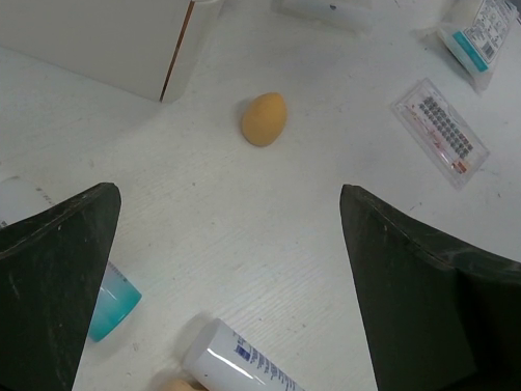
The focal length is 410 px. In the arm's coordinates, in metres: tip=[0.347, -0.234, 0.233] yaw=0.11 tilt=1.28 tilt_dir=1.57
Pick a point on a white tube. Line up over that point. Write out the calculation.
White tube: at (221, 359)
Where the gripper would land: (155, 256)
Error right in the image: about 0.048 m
Error up in the image: about -0.075 m
Image right, in the arm's axes = (cos(yaw), sin(yaw)) = (cos(0.11), sin(0.11)) = (0.994, 0.110)
Image up, in the arm's axes = (-sin(yaw), cos(yaw)) = (-0.110, 0.994)
Move = error right * image right + error up * image up = 0.048 * (0.994, 0.110) + (-0.075) * (-0.110, 0.994) = (0.056, -0.069) m
New position = tip + move = (0.347, -0.234) + (0.056, -0.069) = (0.403, -0.303) m
Length of the move = sqrt(0.056^2 + (-0.069)^2) = 0.089 m
Lined up before moving (within 0.02 m)? 0.089 >= 0.02, so no
